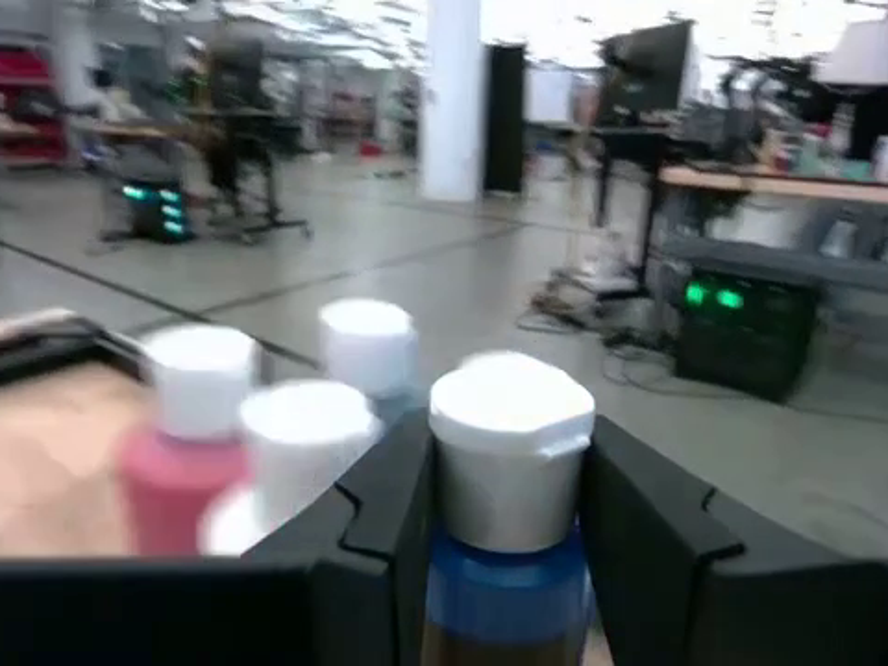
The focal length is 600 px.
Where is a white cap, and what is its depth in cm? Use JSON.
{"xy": [198, 357], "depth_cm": 15.3}
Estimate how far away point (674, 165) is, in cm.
292.7
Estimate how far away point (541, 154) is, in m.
6.24
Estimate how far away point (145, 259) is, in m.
4.00
